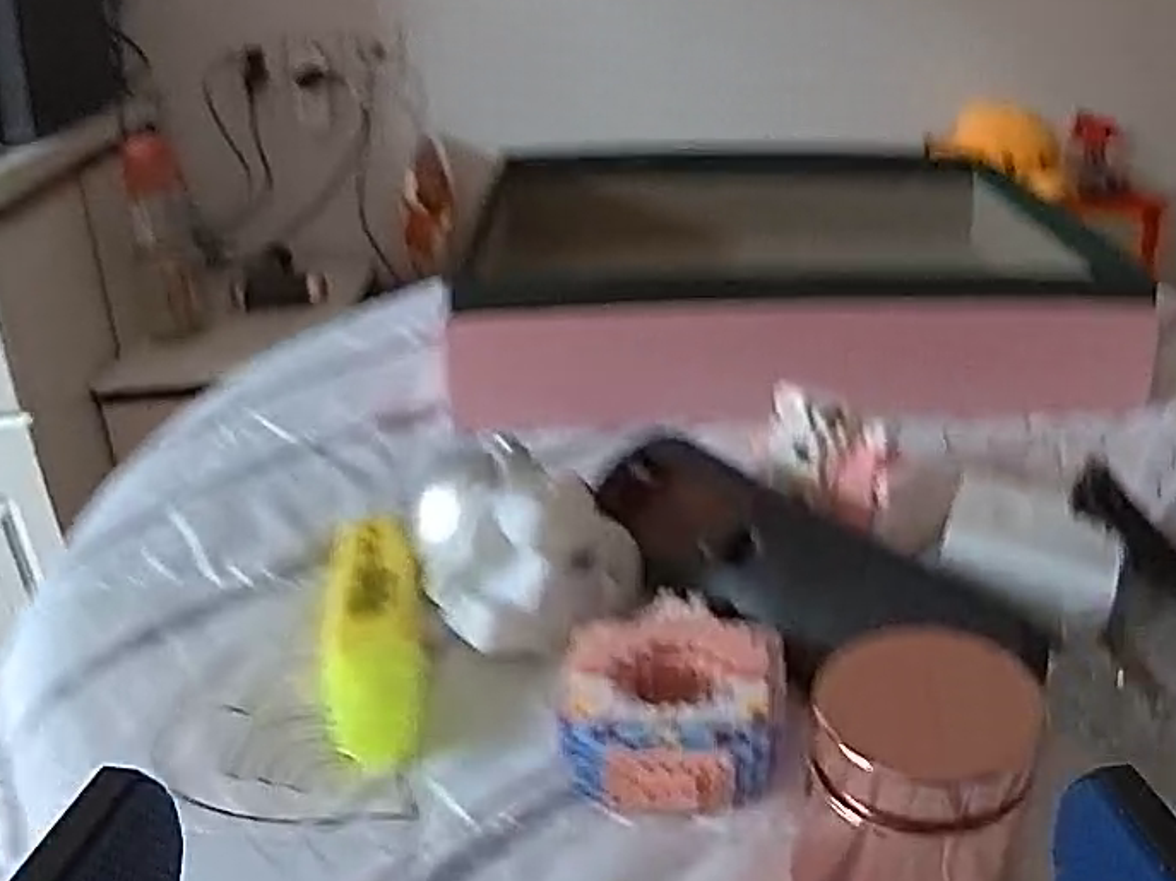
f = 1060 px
(1) Suppose you stand behind the camera facing the same way. Which shoulder, right or left, is the pink storage box at <798, 279> farther from?
Solution: left
(2) If the camera pans steadily, which direction, right or left, keeps the yellow toy in view the longest?
Solution: left
